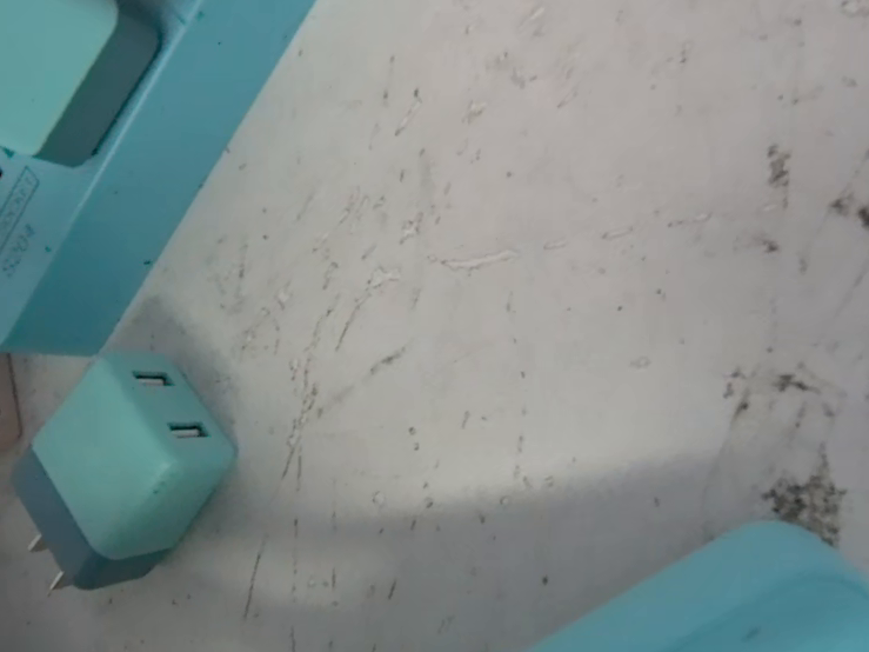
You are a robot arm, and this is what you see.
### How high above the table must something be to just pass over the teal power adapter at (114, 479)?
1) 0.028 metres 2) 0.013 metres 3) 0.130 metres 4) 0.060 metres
1) 0.028 metres

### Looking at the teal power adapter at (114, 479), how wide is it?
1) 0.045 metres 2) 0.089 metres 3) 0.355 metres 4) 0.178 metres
1) 0.045 metres

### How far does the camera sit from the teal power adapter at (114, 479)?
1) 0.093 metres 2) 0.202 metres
2) 0.202 metres

